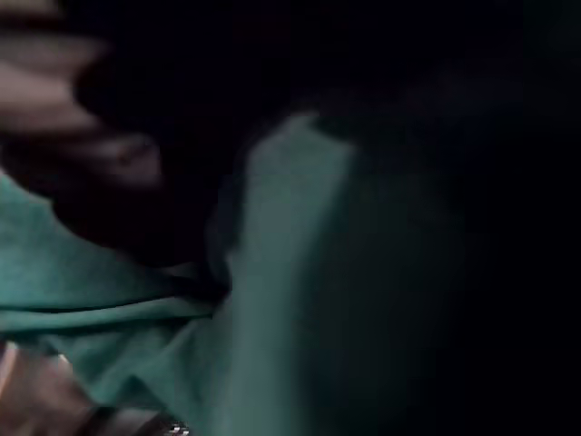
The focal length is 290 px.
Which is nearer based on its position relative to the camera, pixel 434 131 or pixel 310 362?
pixel 310 362

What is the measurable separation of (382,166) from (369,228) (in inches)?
1.48

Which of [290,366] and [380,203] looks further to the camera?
[380,203]

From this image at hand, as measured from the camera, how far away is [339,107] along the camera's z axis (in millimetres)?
93

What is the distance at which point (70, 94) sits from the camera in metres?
0.098

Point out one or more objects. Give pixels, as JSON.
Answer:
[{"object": "teal cloth", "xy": [137, 310]}]

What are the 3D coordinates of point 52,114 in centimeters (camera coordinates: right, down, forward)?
(-8.4, -4.4, 10.7)

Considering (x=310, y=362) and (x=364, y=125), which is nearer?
(x=310, y=362)

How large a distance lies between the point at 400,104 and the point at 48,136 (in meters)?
0.123

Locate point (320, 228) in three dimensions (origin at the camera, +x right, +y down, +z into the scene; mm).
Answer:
(10, -1, 64)

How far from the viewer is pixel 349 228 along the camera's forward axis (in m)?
0.064

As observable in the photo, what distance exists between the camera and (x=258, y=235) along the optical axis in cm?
6.3

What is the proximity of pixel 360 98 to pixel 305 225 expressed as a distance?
50mm

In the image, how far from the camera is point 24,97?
0.282 feet

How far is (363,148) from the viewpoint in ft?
0.312

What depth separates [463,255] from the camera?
47 millimetres

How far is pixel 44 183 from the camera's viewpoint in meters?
0.072

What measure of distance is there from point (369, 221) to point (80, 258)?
0.254 ft
